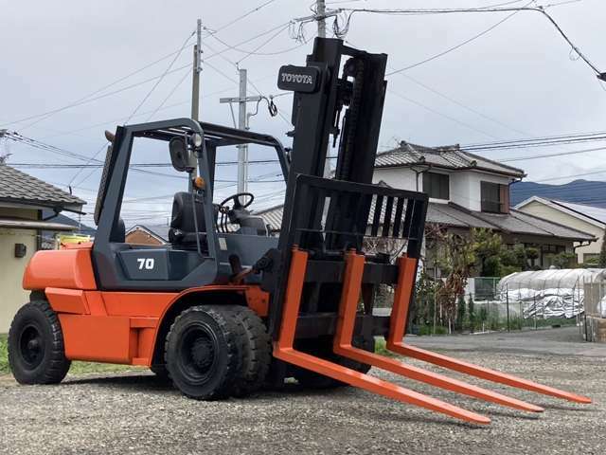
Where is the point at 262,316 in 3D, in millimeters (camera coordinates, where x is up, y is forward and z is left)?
(-859, 8500, 391)

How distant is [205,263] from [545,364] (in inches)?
287

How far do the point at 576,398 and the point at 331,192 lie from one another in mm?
3113

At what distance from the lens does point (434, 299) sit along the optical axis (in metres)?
26.1

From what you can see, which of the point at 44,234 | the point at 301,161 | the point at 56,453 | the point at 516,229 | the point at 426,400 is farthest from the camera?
the point at 516,229

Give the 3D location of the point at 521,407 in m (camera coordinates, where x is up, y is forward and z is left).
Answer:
(-1.57, 7.65, -1.91)

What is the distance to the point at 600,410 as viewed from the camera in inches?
328

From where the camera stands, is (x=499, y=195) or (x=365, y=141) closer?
(x=365, y=141)

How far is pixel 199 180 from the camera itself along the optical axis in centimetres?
854

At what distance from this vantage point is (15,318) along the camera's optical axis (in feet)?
33.3

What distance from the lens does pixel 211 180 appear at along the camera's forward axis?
922cm

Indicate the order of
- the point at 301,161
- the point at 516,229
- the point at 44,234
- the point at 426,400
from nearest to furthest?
the point at 426,400, the point at 301,161, the point at 44,234, the point at 516,229

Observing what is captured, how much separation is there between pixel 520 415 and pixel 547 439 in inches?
42.9

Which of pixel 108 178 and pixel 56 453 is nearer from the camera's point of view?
pixel 56 453

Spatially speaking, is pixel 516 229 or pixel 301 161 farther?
pixel 516 229

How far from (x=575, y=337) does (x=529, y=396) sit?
1463cm

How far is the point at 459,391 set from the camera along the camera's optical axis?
7906 mm

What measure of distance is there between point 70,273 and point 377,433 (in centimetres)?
435

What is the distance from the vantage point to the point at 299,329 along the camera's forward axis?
8.25 metres

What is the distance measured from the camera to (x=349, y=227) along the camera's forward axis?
8812mm

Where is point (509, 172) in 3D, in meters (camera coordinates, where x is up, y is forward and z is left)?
(2.80, 44.97, -10.62)

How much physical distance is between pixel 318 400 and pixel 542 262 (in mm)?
39757

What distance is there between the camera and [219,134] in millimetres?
9516
